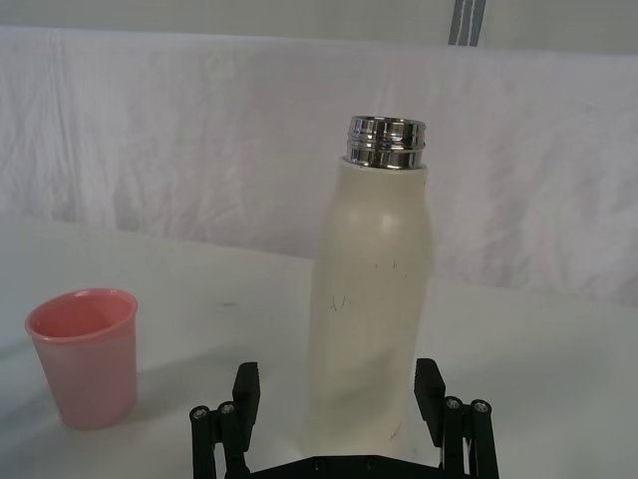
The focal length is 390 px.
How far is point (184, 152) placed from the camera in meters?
0.653

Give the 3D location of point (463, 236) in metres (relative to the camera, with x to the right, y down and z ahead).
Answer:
(0.210, -0.015, 0.592)

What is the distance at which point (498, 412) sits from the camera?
32.3 centimetres

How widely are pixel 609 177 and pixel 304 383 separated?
0.486 m

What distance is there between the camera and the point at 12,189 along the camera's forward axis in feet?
2.489

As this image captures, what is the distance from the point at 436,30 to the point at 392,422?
0.685 meters

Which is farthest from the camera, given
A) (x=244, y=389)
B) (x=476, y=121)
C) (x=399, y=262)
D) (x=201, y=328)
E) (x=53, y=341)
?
(x=476, y=121)

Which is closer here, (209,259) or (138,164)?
(209,259)

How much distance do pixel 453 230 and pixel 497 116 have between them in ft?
0.556

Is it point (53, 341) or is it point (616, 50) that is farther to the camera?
point (616, 50)

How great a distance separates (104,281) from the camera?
49.6 centimetres

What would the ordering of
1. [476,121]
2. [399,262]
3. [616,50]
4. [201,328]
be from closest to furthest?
[399,262] < [201,328] < [476,121] < [616,50]

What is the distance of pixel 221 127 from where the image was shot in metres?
0.625

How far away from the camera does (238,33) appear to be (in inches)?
29.64

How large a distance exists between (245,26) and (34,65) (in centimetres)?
37.2

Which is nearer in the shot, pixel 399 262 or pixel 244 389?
pixel 244 389

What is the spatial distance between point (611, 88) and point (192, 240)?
2.176 feet

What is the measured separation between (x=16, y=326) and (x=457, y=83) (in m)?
0.596

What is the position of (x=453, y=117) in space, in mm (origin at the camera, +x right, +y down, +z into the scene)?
(179, -179, 543)

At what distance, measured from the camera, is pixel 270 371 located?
0.356 metres

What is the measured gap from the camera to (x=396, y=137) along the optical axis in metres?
0.182

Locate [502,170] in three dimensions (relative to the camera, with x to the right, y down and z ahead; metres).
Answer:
(0.252, -0.106, 0.550)

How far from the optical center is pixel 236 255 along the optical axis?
23.37 inches
